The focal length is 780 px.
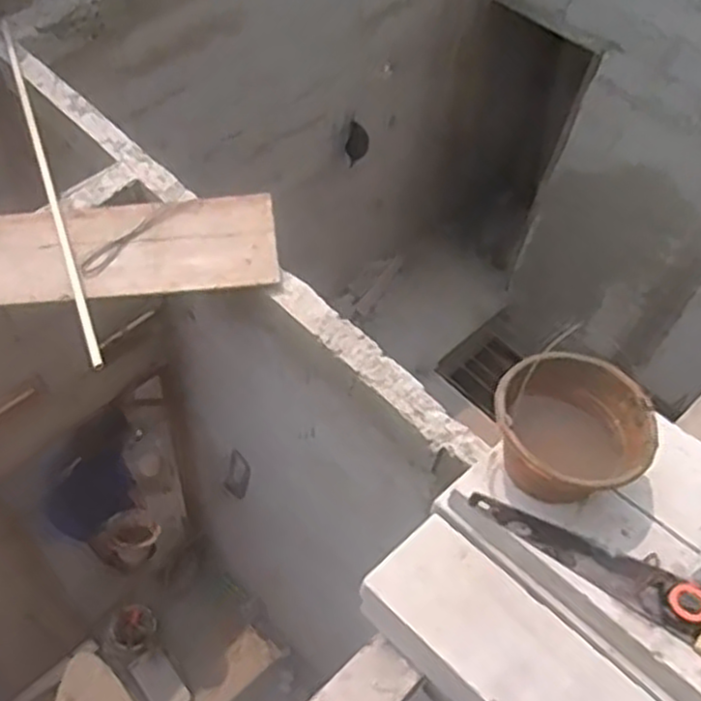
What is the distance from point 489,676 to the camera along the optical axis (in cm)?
136.6

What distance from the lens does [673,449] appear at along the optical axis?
1.583 metres

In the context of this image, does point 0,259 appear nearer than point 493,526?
No

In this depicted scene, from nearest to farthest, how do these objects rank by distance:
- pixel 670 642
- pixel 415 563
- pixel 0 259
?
1. pixel 670 642
2. pixel 415 563
3. pixel 0 259

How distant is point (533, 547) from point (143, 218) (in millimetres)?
1416

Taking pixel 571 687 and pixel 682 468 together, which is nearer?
pixel 571 687

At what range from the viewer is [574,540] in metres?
1.442

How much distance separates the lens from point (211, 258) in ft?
7.145

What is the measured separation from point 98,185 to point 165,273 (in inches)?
20.12

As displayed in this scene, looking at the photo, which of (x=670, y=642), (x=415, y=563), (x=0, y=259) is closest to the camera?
(x=670, y=642)

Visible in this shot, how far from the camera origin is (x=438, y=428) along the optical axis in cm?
195.4

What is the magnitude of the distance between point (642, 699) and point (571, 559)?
0.237 meters

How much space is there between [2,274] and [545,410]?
145.2cm

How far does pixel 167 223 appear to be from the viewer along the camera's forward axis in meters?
2.207

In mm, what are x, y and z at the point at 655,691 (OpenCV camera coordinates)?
(481, 551, 1333)

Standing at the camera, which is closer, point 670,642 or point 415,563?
point 670,642

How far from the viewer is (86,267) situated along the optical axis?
2071 mm

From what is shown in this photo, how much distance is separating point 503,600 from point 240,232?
1244 mm

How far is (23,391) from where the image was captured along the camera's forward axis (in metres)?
2.664

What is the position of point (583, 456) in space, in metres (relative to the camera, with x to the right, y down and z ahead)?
(0.400, 0.188, 1.452)

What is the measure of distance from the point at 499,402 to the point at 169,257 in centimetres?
111.3

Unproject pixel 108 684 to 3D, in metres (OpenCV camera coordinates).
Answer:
(-0.208, 0.288, 0.638)

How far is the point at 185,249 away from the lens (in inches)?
85.45
